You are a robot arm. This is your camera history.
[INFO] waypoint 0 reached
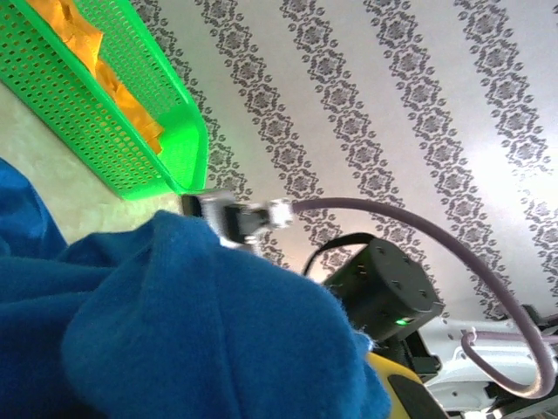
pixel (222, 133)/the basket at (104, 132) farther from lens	pixel (222, 133)
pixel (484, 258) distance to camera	691 millimetres
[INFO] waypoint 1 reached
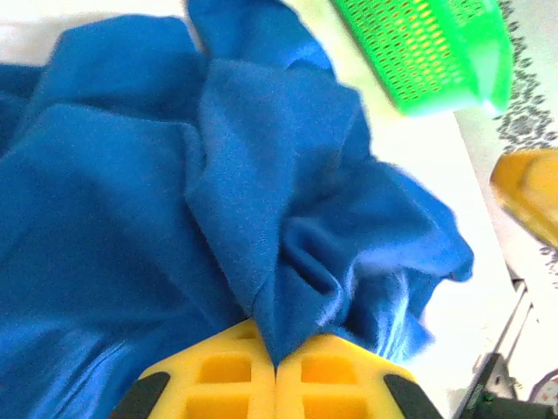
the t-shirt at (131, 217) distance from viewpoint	127 millimetres
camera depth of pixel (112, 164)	131 millimetres
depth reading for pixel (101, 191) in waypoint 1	129 millimetres
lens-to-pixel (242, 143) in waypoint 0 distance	684 millimetres
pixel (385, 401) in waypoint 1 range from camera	56 millimetres
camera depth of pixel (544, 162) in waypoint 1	156 millimetres
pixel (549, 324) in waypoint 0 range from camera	711 millimetres
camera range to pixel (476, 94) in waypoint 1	333 millimetres
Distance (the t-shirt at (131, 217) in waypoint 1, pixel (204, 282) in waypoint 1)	37 millimetres
